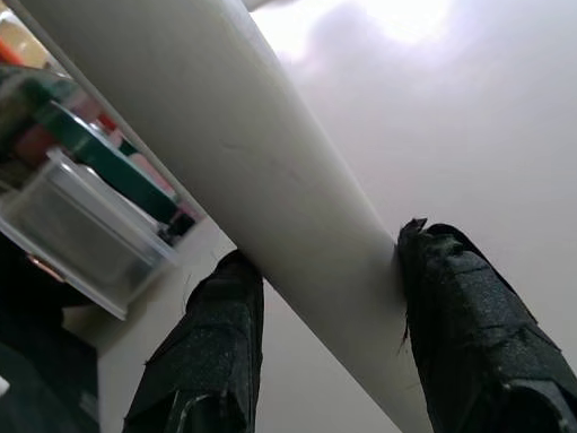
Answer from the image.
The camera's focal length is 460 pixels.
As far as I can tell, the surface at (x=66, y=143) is 80 cm from the camera.
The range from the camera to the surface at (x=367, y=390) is 11 cm.
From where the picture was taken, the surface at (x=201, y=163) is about 8 cm away.
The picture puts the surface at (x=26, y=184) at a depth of 73 cm.
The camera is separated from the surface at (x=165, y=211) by 88 cm.
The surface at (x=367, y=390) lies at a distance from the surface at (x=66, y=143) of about 82 cm.
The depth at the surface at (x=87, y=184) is 75 cm.
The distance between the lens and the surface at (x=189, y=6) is 7 cm.
